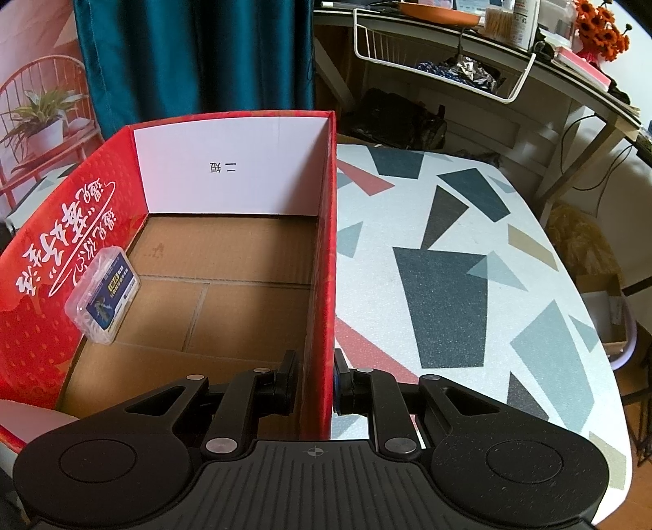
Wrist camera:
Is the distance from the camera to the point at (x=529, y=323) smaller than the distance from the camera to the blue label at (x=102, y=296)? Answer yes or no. no
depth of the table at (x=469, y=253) 33.1 centimetres
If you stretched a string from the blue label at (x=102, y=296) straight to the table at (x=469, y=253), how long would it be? 38.6 centimetres
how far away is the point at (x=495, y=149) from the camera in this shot 91.2 centimetres
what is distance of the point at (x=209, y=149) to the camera 28.1 centimetres
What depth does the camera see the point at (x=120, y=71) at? 34.0 centimetres
